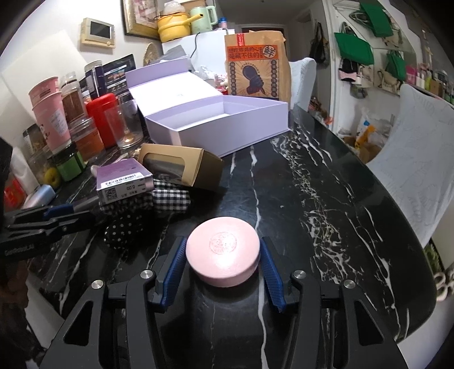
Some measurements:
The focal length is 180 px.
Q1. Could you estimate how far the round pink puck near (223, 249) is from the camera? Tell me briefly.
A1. The round pink puck near (223, 249) sits about 4.2 inches away.

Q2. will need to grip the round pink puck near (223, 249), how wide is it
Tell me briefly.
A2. 1.8 inches

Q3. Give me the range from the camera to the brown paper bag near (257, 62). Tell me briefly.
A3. Close to 13.1 inches.

